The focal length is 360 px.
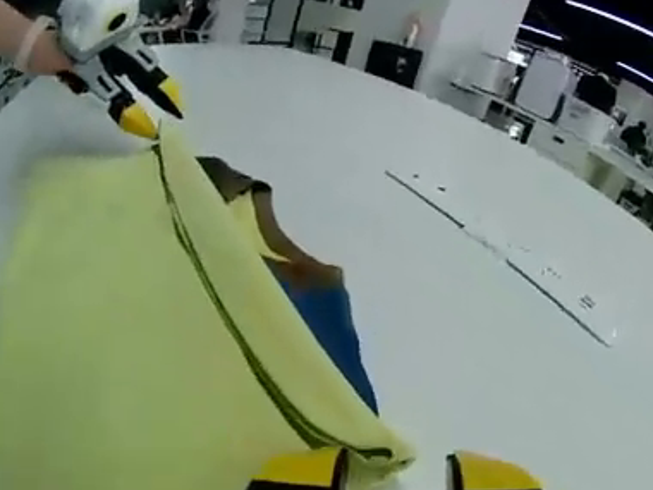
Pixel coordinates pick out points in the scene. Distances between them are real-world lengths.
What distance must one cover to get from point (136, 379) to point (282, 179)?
235 millimetres

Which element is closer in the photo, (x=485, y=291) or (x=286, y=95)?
(x=485, y=291)

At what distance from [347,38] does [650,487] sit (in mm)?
3510

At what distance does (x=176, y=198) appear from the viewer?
24.9cm

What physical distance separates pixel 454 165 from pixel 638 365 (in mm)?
361

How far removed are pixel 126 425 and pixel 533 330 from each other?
0.827 ft

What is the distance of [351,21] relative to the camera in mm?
2877

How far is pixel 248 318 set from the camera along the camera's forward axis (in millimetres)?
173

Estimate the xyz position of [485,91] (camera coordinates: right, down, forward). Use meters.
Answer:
(1.021, -1.065, 2.132)

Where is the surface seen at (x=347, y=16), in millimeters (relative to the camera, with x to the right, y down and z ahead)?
(102, -2133, 2901)

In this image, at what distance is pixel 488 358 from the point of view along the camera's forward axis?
0.633ft

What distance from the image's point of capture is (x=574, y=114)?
166.5 centimetres

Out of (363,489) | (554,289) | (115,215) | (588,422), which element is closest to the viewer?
(363,489)

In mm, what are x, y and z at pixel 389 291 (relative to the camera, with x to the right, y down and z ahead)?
(40, 30, 229)

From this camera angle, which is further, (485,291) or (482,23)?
(482,23)

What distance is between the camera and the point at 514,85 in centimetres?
203.5

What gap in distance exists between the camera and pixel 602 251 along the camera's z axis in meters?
0.375

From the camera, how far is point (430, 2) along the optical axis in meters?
2.188

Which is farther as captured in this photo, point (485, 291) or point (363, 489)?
point (485, 291)

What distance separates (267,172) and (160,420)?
10.12 inches

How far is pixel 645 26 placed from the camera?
2.490 m

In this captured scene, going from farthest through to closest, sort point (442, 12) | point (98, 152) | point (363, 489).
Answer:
point (442, 12) > point (98, 152) > point (363, 489)

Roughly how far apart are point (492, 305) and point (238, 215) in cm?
19.3
